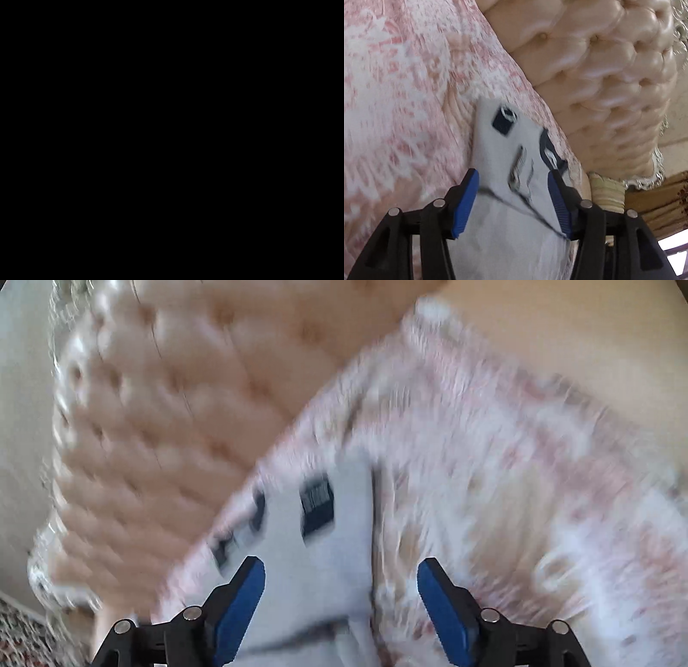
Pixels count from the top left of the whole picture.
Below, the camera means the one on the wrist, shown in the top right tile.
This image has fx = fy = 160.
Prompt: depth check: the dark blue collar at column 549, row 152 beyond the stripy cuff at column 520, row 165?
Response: Yes.

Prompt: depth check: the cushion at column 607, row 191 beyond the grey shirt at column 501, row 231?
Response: Yes.

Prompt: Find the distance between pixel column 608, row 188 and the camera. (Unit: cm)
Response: Around 80.0 cm.

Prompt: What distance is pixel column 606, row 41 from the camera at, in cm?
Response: Around 30.1 cm.

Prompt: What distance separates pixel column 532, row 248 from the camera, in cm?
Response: Around 19.7 cm.

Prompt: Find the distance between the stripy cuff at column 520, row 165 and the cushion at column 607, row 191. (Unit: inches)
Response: Around 32.3 in.

